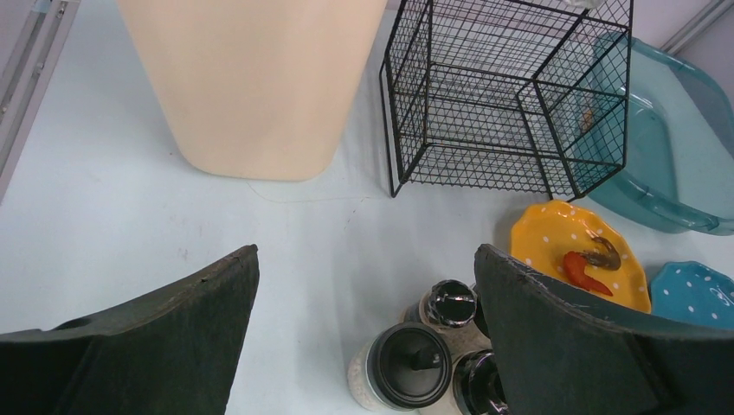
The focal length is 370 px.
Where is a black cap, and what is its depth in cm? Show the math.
Location: (408, 359)
Endpoints: (368, 365), (451, 365)
Apparent span = 451 - 368 = 83 px
Real span ~ 6.4 cm
Distance from the camera = focal length * real span / apparent span = 370 * 6.4 / 83 = 28.5 cm
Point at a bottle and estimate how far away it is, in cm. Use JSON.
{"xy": [475, 395], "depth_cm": 26.9}
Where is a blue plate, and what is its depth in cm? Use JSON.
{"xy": [692, 290], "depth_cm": 50.5}
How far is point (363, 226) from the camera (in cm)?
44.4
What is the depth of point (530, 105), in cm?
61.7
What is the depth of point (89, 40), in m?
0.478
